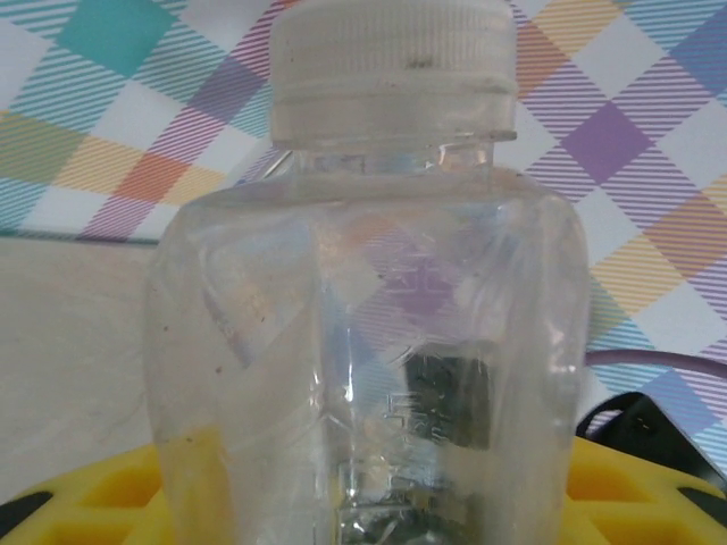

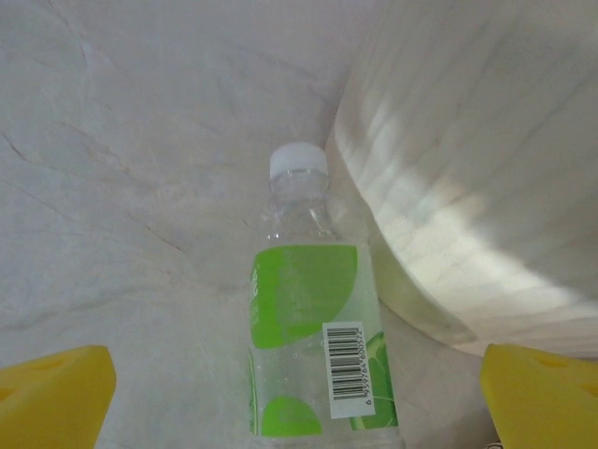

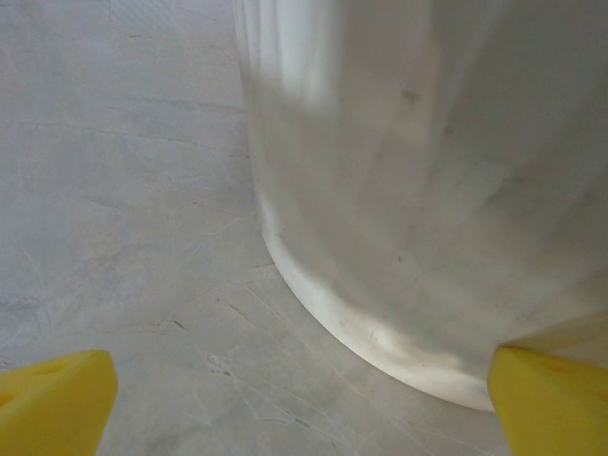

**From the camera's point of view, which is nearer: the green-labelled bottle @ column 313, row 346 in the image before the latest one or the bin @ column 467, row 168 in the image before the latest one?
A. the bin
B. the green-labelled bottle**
A.

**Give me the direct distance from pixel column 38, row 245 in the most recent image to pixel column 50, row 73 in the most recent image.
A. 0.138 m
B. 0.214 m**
A.

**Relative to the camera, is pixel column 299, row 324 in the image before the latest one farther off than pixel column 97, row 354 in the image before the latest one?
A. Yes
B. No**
A.

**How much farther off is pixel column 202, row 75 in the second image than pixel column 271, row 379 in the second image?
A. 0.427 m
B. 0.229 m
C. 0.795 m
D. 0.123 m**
D.

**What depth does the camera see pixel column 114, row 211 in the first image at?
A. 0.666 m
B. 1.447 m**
A.

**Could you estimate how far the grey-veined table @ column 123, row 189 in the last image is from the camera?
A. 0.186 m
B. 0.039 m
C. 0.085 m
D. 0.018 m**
A.

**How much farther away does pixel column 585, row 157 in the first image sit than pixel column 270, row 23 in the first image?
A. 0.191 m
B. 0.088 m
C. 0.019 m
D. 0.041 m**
B.

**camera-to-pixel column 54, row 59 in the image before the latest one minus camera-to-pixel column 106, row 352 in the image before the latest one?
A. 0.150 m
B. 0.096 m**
A.

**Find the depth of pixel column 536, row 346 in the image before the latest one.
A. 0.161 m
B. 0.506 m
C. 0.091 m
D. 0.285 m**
A.

